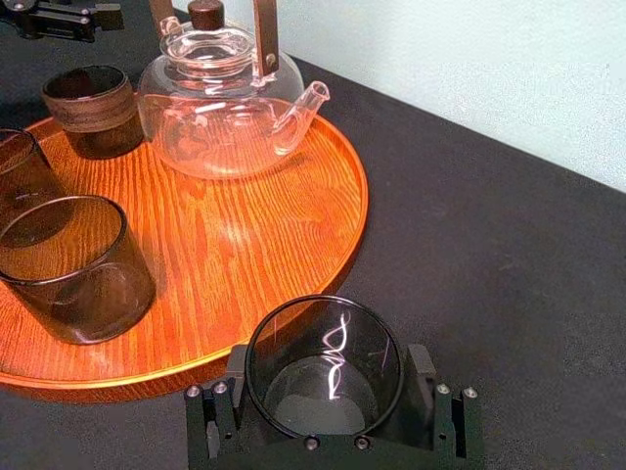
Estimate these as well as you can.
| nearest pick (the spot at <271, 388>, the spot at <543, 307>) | The spot at <271, 388> |
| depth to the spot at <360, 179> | 12.5 inches |
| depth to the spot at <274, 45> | 10.8 inches |
